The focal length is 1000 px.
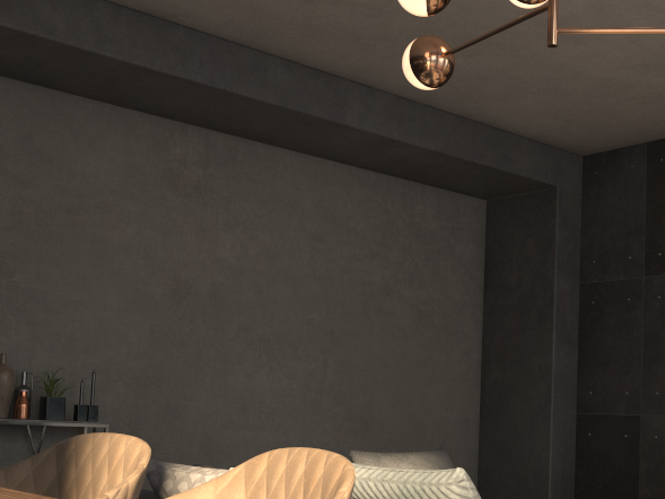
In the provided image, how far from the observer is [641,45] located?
18.7 ft

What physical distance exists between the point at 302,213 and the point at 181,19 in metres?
1.83

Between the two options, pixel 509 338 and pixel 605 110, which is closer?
pixel 605 110

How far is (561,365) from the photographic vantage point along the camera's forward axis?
755 centimetres

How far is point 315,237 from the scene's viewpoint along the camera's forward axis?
7132 millimetres

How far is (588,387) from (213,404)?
296 cm

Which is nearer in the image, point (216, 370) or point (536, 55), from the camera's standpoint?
point (536, 55)

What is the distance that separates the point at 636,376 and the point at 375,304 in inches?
78.6

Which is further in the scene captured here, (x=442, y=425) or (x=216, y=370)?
(x=442, y=425)

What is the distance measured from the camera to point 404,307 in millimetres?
7600

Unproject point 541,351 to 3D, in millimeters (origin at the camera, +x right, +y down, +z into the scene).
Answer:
(1608, 785, 7597)

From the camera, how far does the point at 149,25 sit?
5.63 m

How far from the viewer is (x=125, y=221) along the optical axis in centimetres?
622

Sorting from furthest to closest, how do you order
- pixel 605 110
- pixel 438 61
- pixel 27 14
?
pixel 605 110
pixel 27 14
pixel 438 61

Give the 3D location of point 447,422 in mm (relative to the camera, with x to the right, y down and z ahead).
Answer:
(909, 1366, 7758)

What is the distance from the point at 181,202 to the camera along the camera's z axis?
6481 mm

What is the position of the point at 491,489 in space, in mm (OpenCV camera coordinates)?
(1268, 1908, 7771)

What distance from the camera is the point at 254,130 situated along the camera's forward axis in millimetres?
6647

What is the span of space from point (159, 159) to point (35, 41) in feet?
4.31

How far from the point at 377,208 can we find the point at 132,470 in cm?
573

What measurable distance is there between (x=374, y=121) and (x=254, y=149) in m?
0.87

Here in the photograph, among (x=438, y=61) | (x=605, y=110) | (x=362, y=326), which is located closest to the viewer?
(x=438, y=61)

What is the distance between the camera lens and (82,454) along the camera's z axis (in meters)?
2.07
